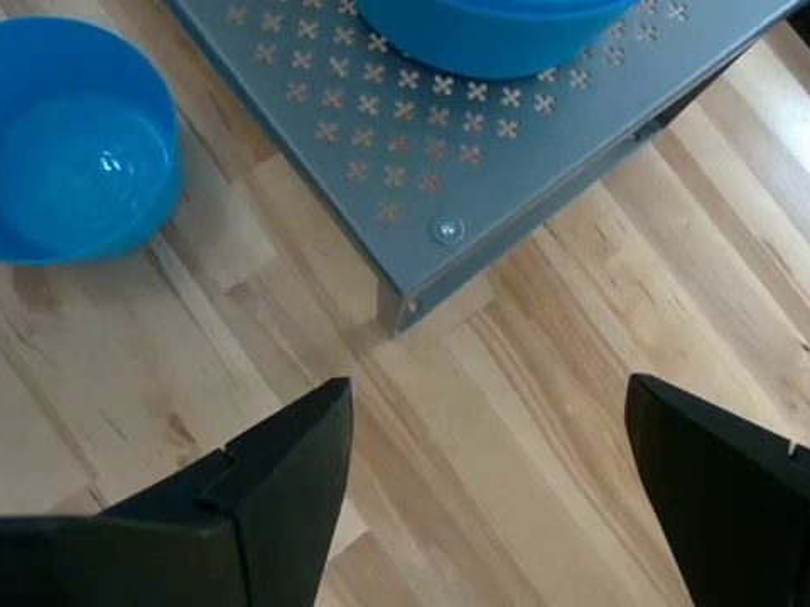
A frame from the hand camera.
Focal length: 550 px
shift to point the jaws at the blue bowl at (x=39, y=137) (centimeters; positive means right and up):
-22.4, 3.9
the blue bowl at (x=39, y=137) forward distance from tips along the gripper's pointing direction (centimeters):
20.6
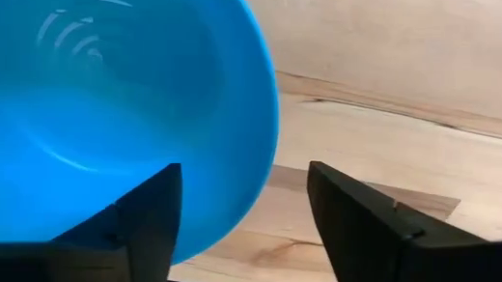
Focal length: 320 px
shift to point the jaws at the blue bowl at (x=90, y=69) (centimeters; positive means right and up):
-6.1, 3.2
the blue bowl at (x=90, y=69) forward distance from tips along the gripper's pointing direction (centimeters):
2.9
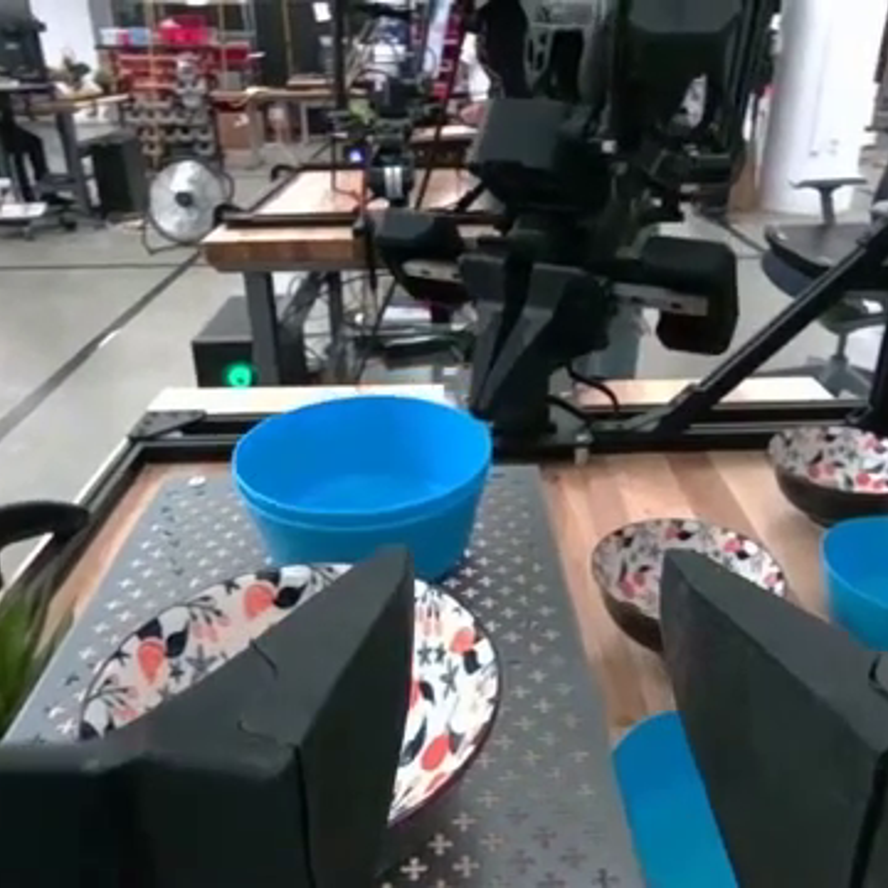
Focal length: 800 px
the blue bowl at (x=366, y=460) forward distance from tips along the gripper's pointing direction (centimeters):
30.6
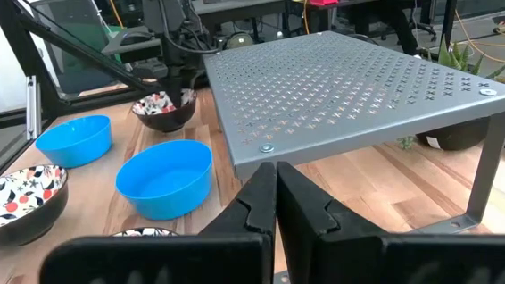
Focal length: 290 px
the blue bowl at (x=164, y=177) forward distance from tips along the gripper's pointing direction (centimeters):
26.2
